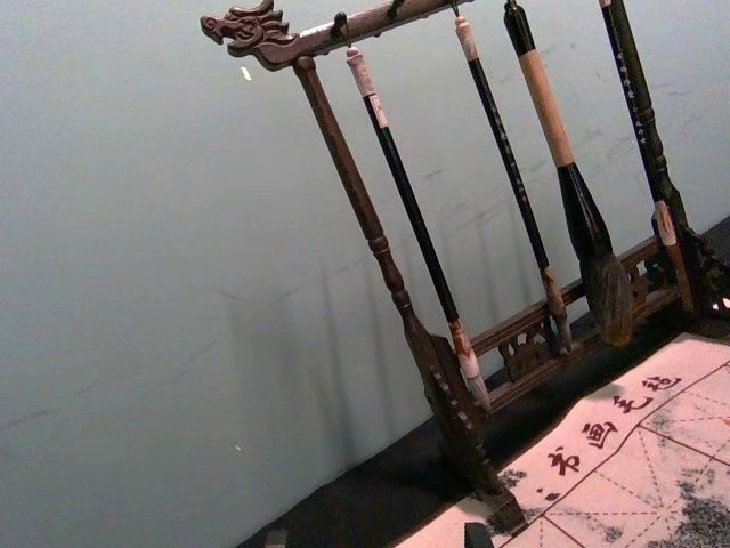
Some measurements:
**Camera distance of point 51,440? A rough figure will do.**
33 centimetres

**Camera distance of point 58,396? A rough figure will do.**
32 centimetres

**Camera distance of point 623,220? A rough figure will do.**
48 centimetres

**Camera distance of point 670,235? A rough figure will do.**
30 centimetres

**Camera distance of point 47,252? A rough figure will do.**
29 centimetres

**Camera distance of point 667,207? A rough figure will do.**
30 centimetres

